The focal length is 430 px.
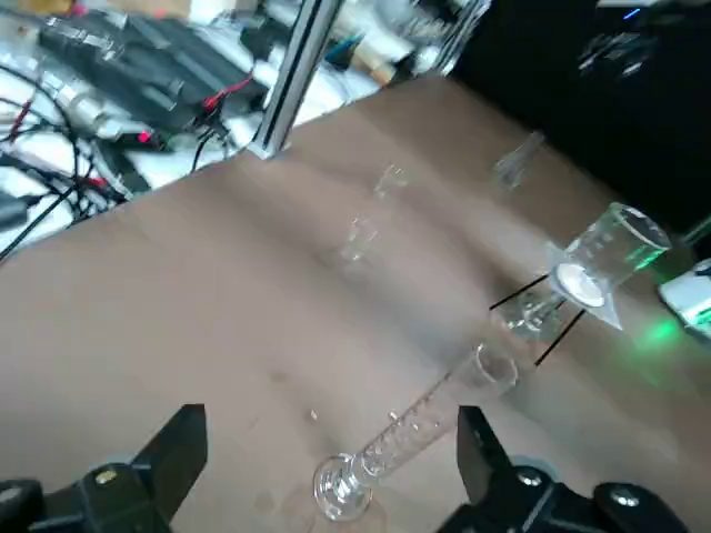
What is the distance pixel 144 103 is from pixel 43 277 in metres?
0.33

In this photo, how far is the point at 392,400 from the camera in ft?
1.69

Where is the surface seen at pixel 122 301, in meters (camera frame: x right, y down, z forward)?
(-0.243, 0.030, 0.444)

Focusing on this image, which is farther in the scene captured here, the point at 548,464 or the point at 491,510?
the point at 548,464

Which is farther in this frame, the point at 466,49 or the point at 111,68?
the point at 466,49

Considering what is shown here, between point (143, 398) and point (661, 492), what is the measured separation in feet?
2.29

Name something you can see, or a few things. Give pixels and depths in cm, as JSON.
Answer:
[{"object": "graduated cylinder", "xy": [416, 438], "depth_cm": 31.6}, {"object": "desk", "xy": [201, 321], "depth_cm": 46.9}]

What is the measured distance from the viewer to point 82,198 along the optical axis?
0.52 metres

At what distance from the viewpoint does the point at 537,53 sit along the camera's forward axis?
1509mm

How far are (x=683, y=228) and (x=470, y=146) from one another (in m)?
0.96

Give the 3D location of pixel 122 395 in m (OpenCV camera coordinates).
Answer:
(-0.210, 0.111, 0.384)

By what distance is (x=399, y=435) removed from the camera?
1.081ft

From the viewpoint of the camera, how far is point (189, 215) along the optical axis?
1.864ft

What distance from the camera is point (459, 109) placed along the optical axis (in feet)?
4.73

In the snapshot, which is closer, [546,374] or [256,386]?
[256,386]

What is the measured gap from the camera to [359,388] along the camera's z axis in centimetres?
50.5

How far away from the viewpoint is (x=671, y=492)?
2.039 feet

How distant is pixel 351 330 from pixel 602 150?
57.12 inches
